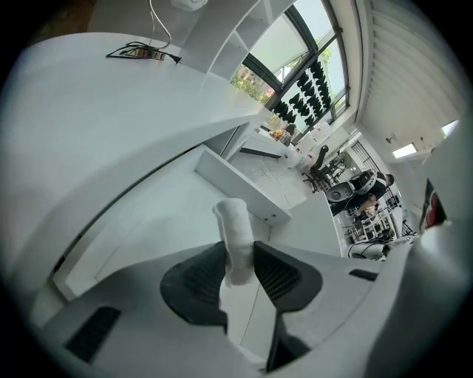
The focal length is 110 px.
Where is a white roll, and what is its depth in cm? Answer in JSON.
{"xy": [235, 240], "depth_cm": 10.2}
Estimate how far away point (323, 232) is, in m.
0.177
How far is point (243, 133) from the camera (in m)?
0.241
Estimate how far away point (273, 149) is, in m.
2.107
